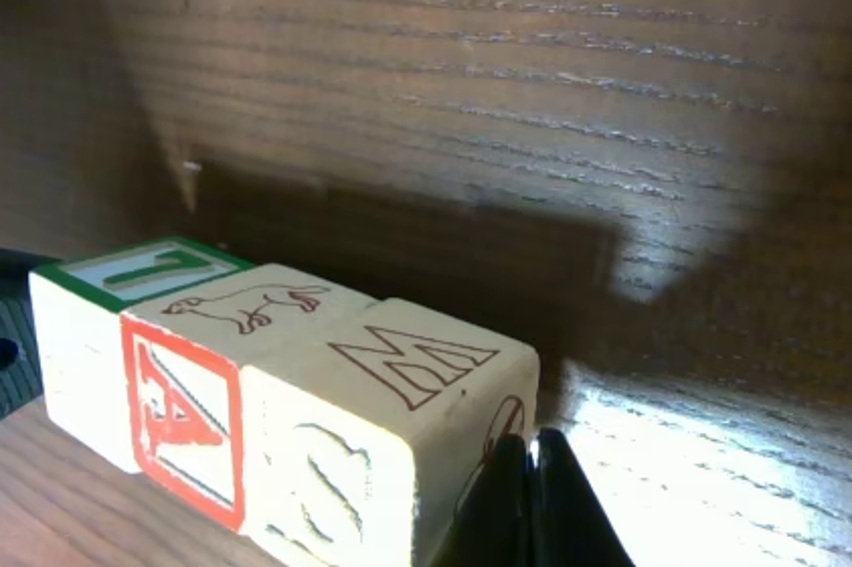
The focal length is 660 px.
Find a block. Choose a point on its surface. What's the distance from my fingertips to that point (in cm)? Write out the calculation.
Where the fingertips would meet: at (514, 487), depth: about 9.5 cm
Block: at (88, 288), depth: about 11.0 cm
Forward = object depth - fingertip depth = 11.0 - 9.5 = 1.5 cm
Right of the fingertips: about -7.2 cm
Down from the fingertips: about -2.8 cm
Distance = sqrt(forward^2 + right^2 + down^2) = sqrt(1.5^2 + (-7.2)^2 + (-2.8)^2) = 7.9 cm
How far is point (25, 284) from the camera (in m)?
0.130
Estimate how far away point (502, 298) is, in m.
0.114
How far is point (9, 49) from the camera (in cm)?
15.7
